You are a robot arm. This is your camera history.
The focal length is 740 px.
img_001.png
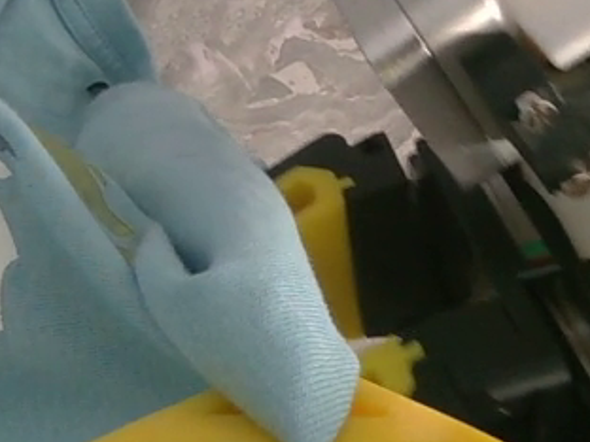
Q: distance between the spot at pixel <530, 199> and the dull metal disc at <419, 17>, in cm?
6.8
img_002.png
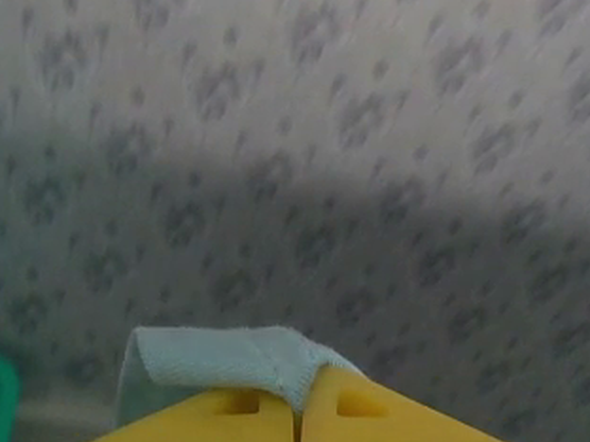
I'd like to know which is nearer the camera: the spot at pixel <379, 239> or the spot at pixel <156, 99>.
spot at pixel <156, 99>
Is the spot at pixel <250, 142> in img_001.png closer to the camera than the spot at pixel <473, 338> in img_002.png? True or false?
True.
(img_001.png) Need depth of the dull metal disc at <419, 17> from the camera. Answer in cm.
11.2
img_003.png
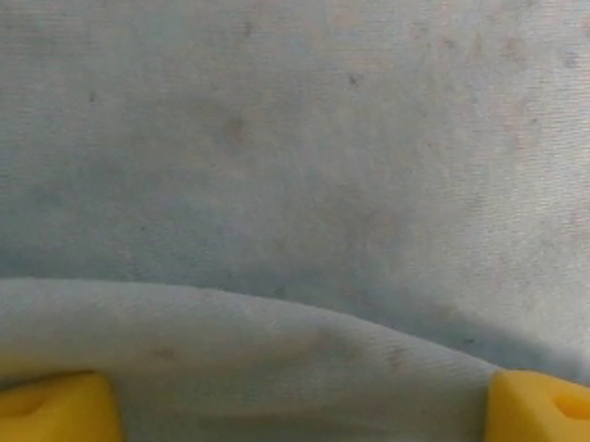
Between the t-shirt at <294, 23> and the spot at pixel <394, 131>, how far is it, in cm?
2.1
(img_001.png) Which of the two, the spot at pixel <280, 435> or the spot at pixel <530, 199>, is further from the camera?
spot at pixel <530, 199>
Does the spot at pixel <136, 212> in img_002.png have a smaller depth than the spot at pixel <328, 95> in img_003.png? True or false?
False.
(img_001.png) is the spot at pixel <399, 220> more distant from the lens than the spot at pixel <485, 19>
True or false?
True.
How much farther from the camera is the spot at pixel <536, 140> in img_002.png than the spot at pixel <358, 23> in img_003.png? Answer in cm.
50.6
